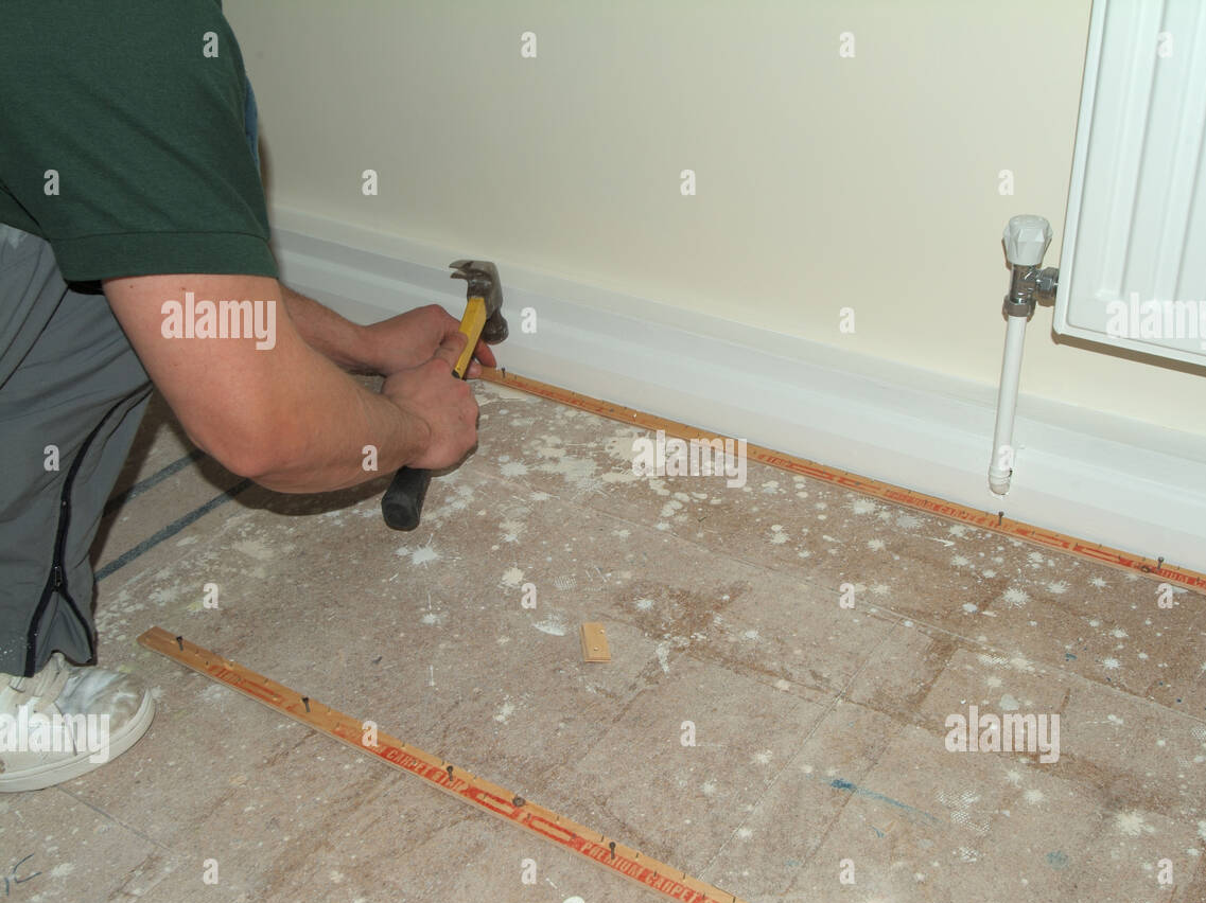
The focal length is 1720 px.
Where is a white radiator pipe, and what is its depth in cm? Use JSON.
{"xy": [1016, 317], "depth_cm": 153.7}
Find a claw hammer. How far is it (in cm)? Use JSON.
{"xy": [472, 330], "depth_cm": 184.8}
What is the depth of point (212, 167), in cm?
122.7
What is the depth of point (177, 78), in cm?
118.9
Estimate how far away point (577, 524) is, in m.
1.694
